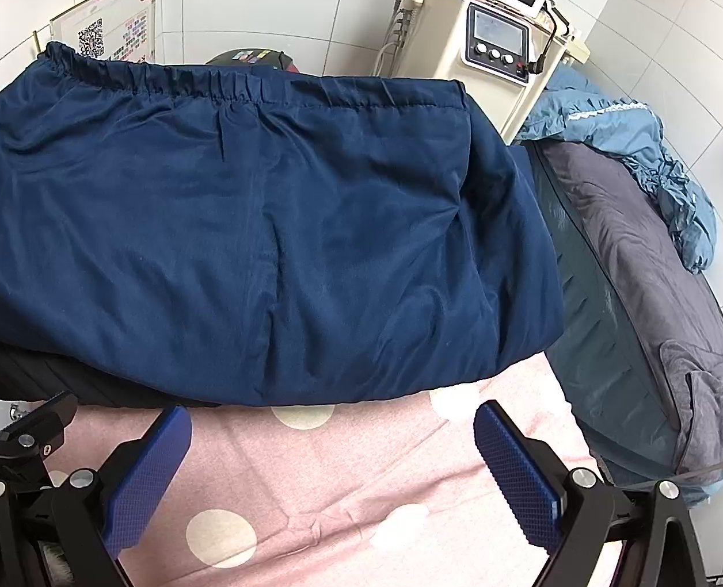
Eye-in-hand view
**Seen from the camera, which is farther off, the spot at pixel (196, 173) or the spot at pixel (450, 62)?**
spot at pixel (450, 62)

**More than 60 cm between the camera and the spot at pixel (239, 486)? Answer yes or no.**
no

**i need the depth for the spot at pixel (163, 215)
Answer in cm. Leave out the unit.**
16.1

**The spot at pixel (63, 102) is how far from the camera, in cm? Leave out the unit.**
14.5

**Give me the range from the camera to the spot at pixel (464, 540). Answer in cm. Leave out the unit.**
27.7

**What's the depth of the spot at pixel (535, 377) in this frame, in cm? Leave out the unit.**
40.5

